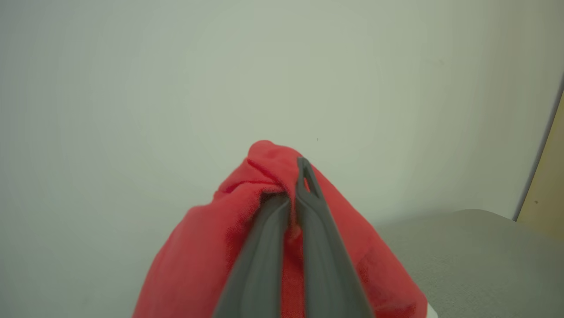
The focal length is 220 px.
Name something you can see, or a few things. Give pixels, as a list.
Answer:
- red garment [198, 256]

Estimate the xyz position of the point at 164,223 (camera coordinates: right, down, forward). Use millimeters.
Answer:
(-270, 151, 496)

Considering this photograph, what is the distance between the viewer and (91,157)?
0.408 meters

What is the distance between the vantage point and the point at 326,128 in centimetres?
50.5

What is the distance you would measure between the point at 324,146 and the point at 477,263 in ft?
1.194

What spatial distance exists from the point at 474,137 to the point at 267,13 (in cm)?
63.4

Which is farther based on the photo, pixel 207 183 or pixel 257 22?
pixel 207 183

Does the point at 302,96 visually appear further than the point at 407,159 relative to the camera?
No

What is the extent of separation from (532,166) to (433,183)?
431 millimetres

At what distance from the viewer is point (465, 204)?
0.694m

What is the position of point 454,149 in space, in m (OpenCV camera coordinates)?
(0.475, -0.021, 0.601)

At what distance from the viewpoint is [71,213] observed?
433 millimetres

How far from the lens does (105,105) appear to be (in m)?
0.383

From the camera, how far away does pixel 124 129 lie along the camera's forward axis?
0.406 metres

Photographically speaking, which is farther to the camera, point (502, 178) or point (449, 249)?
point (502, 178)

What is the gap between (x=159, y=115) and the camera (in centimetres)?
41.2

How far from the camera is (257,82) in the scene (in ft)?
1.419

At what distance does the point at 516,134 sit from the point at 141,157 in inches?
39.43
